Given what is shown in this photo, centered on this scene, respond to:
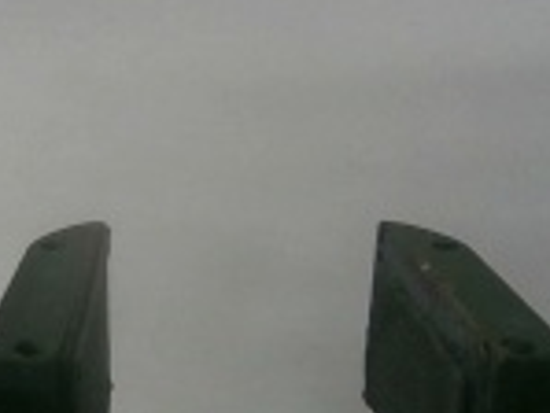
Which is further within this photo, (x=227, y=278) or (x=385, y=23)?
(x=385, y=23)

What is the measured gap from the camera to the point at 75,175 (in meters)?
0.177

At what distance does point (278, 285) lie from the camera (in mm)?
150

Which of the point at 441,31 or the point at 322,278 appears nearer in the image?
the point at 322,278

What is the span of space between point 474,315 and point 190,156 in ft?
0.337

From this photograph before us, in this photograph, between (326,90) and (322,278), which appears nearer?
(322,278)

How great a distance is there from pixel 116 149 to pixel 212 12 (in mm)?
42

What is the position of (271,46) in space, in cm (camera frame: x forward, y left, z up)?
(18.2, 0.2, 3.6)

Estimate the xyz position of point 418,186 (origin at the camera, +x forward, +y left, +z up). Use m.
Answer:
(0.153, -0.026, 0.004)

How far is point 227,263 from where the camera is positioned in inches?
6.10

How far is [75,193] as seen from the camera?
17.4cm

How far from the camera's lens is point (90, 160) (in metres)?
0.178

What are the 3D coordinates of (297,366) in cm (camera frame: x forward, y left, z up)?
(14.0, -0.3, -2.8)

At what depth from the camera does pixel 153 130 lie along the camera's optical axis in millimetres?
178

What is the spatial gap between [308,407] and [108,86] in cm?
9.4

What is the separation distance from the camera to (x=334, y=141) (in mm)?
163

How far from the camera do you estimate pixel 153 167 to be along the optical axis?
0.565 ft

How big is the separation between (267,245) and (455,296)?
7.6 cm

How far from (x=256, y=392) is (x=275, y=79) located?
70mm

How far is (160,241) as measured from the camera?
161 mm

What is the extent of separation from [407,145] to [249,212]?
33mm
